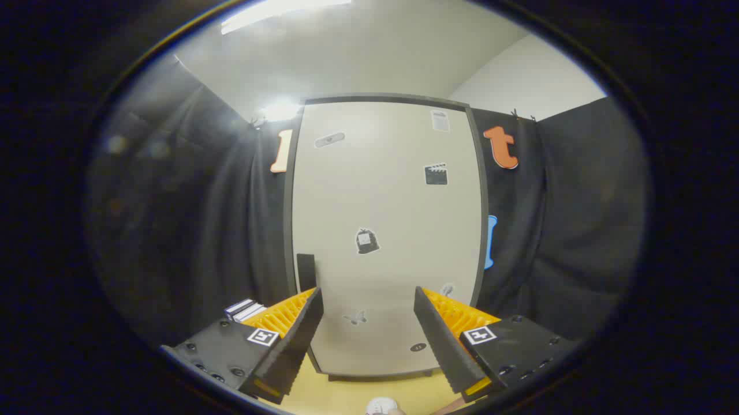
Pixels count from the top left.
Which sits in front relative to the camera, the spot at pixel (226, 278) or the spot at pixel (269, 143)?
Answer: spot at pixel (226, 278)
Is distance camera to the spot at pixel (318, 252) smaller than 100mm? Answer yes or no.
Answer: No
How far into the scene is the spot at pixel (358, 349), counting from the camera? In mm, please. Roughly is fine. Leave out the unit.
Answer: 317
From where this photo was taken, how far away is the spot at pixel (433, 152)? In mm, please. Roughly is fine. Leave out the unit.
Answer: 322
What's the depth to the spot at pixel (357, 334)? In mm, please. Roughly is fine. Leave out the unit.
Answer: 315
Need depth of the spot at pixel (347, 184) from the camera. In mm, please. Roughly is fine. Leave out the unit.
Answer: 316
